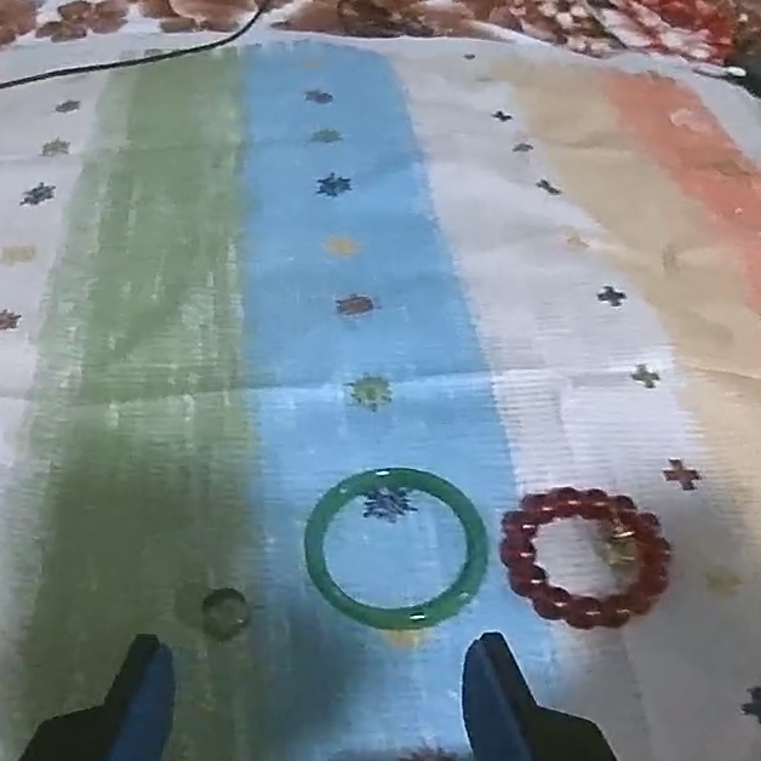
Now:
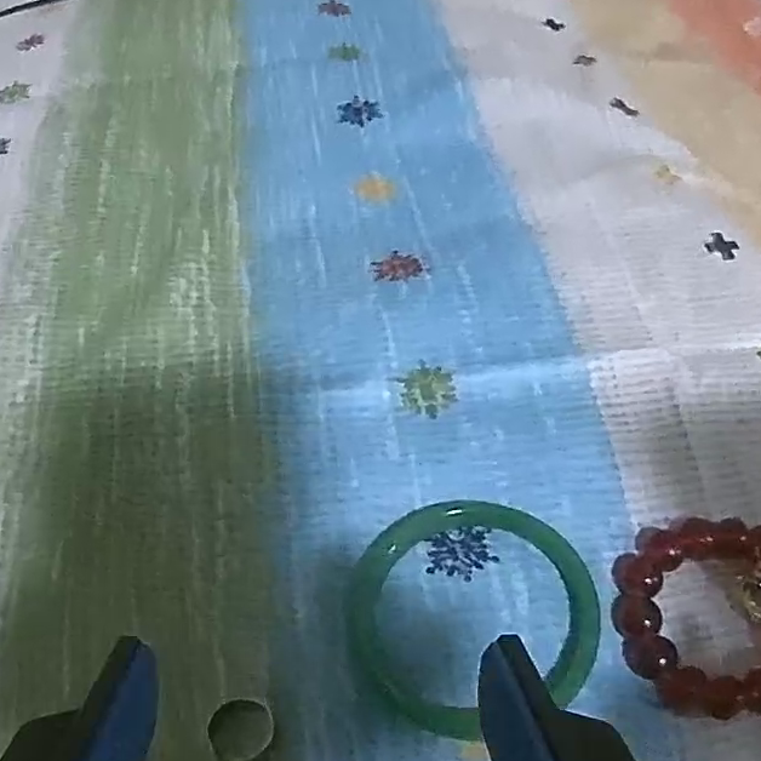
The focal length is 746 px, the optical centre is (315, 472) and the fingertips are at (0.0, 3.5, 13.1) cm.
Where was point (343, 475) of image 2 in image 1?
[305, 448]
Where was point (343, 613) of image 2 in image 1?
[301, 541]
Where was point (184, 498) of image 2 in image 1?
[187, 460]
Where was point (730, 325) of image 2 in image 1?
[610, 354]
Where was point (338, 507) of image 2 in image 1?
[301, 469]
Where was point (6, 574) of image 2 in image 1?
[51, 503]
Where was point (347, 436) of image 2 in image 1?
[309, 421]
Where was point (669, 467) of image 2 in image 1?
[550, 452]
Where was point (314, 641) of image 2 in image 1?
[278, 559]
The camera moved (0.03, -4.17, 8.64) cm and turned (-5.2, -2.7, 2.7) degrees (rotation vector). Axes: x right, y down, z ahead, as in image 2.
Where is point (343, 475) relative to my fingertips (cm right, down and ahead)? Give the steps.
Same point in image 1: (305, 448)
Lens distortion: small
Corrected for the turn = (305, 448) rotated by (5.2, 2.7, -2.7) degrees = (337, 379)
Disparity in y = 379 - 475 = -96 px
Pixels from centre = 379 - 472 = -93 px
Depth = (focal length * move down - pixels from centre * move ahead) / disparity = (746 * (-4.17) - (-93) * 8.64) / (-96) = (-3110.82 - (-803.52)) / (-96) = -2307.3 / (-96) = 24.0 cm
Right of the camera = (x - centre x) * depth / focal length = (343 - 315) * 24.0 / 746 = 0.9 cm
Down from the camera = (y - centre y) * depth / focal length = (475 - 472) * 24.0 / 746 = 0.1 cm
From the fingertips = (right, down, depth) - fingertips = (0.9, 0.1, 24.0) - (0.0, 3.5, 13.1) = (0.9, -3.4, 10.9) cm
Would the fingertips close on that exact spot? no
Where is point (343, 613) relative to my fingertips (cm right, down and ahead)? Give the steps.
Same point in image 1: (301, 541)
Lens distortion: small
Corrected for the turn = (301, 541) rotated by (5.2, 2.7, -2.7) degrees = (338, 473)
Disparity in y = 473 - 613 = -140 px
Pixels from centre = 473 - 472 = 1 px
Depth = (focal length * move down - pixels from centre * move ahead) / disparity = (746 * (-4.17) - 1 * 8.64) / (-140) = (-3110.82 - 8.64) / (-140) = -3119.46 / (-140) = 22.3 cm
Right of the camera = (x - centre x) * depth / focal length = (343 - 315) * 22.3 / 746 = 0.8 cm
Down from the camera = (y - centre y) * depth / focal length = (613 - 472) * 22.3 / 746 = 4.2 cm
From the fingertips = (right, down, depth) - fingertips = (0.8, 4.2, 22.3) - (0.0, 3.5, 13.1) = (0.8, 0.7, 9.2) cm
Would the fingertips close on that exact spot? no
